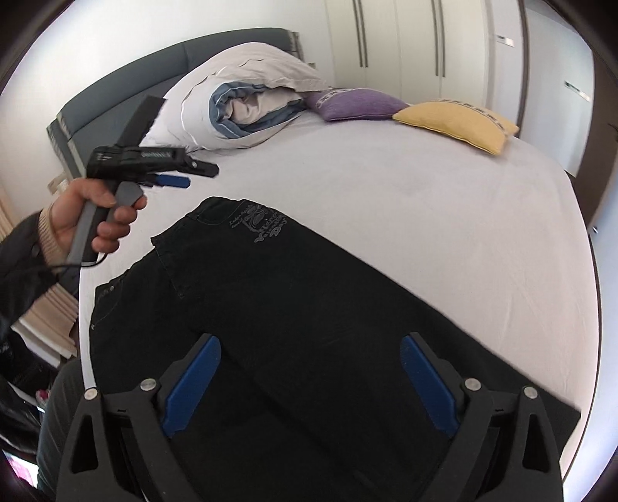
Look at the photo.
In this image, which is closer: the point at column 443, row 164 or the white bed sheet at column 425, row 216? Going with the white bed sheet at column 425, row 216.
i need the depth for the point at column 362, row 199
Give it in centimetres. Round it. The depth is 42 cm.
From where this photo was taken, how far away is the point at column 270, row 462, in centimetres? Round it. Approximately 15 cm.
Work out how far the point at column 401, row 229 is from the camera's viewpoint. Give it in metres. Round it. Its depth is about 0.35 m.
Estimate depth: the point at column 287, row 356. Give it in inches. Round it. The camera is 9 in from the point at column 287, row 356.
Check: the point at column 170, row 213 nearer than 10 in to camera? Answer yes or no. no
